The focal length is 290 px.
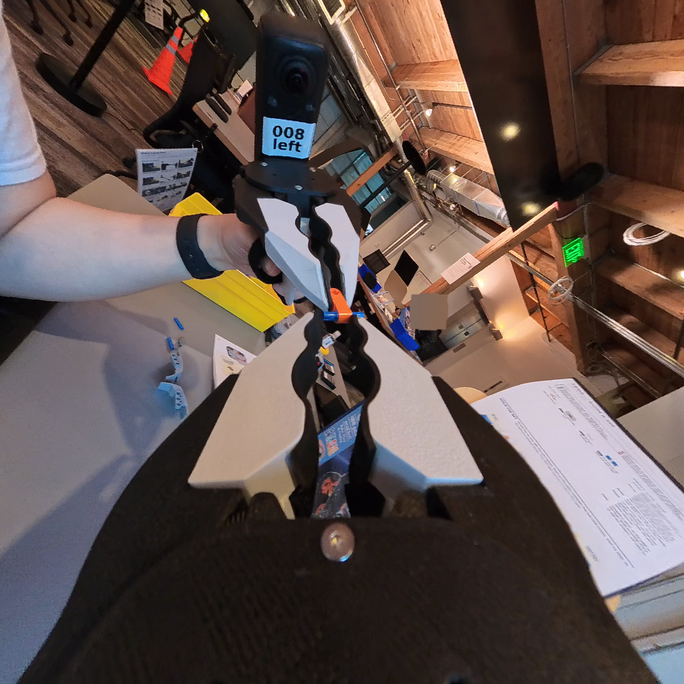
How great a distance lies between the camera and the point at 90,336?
0.36 metres

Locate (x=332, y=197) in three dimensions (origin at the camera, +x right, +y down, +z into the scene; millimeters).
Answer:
(-7, -113, 225)

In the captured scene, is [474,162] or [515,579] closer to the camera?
[515,579]

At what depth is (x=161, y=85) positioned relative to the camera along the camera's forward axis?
3558 mm

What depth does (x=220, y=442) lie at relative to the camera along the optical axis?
7.2cm

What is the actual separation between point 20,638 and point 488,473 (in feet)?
1.10

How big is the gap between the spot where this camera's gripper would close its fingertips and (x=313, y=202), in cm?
11.6

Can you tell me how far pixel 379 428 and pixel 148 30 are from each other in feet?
25.14

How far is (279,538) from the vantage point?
51 millimetres

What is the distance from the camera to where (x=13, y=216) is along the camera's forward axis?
0.25 meters

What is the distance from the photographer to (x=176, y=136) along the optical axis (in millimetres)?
1694

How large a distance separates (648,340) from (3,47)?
6.22m

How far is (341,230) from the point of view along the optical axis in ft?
0.64

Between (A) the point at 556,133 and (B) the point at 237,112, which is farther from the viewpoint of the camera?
(A) the point at 556,133

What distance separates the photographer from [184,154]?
4.529 ft

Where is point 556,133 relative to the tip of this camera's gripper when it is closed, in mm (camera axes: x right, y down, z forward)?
(2057, -1988, 2595)

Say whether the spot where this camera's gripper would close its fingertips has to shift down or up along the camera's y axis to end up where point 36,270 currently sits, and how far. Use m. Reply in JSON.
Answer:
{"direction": "up", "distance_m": 0.052}

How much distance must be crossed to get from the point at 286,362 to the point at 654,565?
0.56 meters

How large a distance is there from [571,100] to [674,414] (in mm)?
3558

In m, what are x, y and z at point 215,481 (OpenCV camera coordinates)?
(-0.028, 0.031, 0.064)

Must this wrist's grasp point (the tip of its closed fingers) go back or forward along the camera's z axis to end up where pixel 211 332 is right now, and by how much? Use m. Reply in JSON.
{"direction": "forward", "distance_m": 0.407}

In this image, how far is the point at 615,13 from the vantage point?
2181 millimetres

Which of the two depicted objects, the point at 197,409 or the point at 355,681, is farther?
the point at 197,409

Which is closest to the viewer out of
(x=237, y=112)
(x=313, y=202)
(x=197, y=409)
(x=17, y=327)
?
(x=197, y=409)

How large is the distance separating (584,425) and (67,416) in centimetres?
73.7

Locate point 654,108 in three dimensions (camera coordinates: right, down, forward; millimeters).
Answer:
(2571, -1926, 2363)

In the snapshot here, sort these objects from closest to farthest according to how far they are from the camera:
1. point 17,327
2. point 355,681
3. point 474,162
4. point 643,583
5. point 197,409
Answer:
1. point 355,681
2. point 197,409
3. point 17,327
4. point 643,583
5. point 474,162
